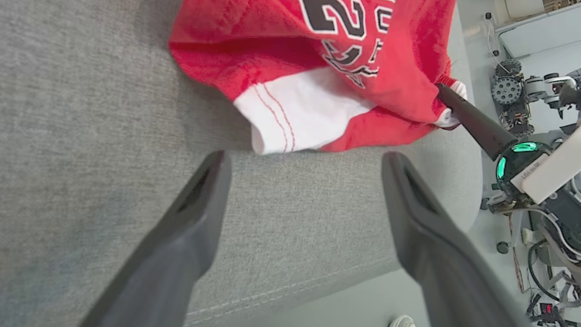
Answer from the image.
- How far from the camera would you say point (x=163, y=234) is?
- approximately 0.076 meters
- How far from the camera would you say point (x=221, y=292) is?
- approximately 0.177 meters
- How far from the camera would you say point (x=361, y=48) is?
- approximately 0.137 meters
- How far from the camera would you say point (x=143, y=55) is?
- approximately 0.124 meters
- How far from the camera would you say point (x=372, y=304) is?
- approximately 0.935 meters
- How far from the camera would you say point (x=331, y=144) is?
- approximately 0.199 meters
